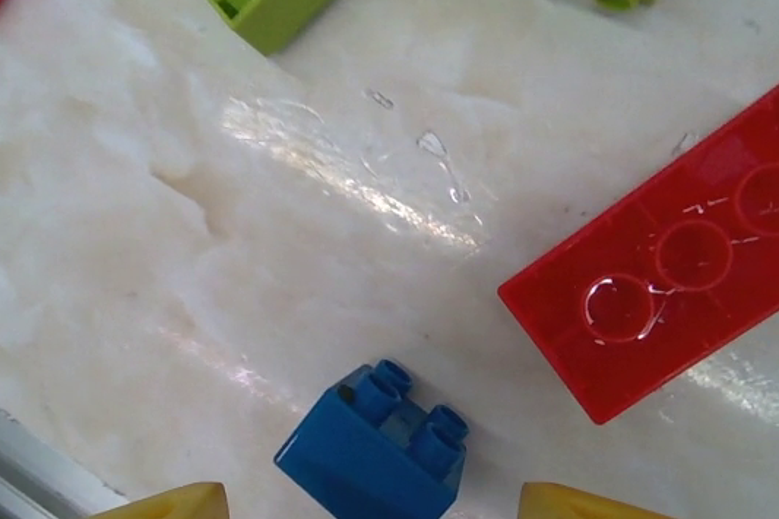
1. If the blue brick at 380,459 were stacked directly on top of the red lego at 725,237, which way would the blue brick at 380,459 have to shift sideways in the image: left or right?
Right.
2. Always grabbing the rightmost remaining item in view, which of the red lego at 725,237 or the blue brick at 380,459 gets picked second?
The blue brick.
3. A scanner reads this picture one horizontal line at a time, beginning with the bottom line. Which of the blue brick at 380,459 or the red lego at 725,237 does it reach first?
The blue brick.
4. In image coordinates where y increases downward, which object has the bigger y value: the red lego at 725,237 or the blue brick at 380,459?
The blue brick.
